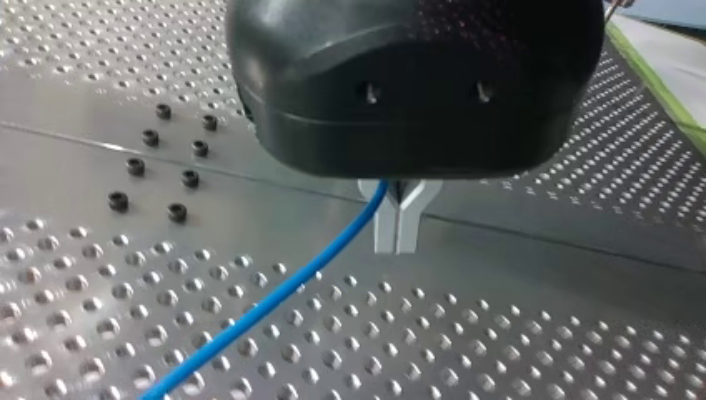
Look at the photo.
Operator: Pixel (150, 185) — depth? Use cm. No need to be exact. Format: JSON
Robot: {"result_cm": 29}
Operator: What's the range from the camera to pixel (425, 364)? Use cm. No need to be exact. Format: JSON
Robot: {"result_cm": 25}
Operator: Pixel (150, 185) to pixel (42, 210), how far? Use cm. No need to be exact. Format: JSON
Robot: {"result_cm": 5}
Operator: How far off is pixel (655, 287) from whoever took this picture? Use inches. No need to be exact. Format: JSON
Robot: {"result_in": 14}
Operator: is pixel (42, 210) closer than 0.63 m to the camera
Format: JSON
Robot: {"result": true}
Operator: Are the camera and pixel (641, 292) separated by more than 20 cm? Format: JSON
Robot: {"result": true}
